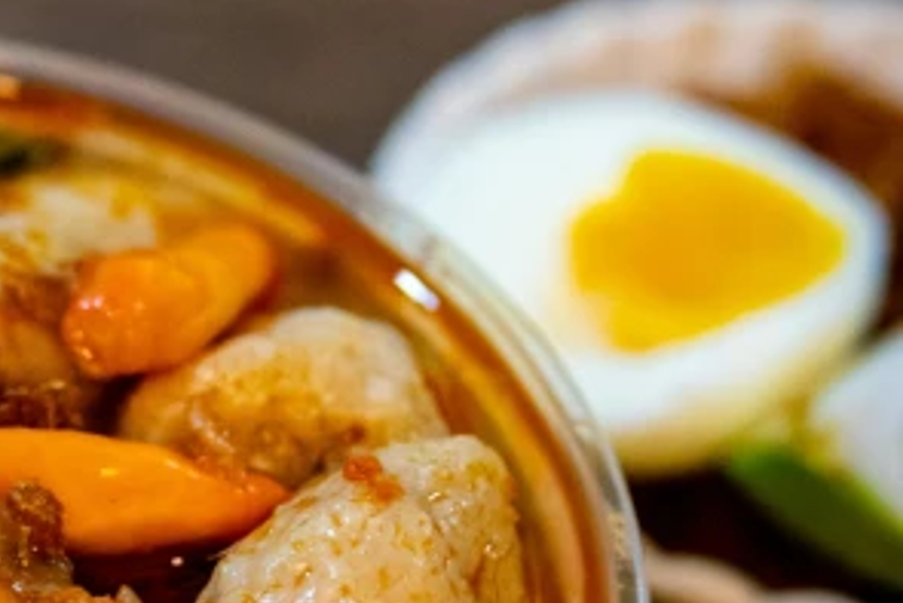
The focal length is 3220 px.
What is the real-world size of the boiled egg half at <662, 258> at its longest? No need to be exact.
2 inches or so.

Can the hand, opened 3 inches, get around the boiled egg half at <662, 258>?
yes

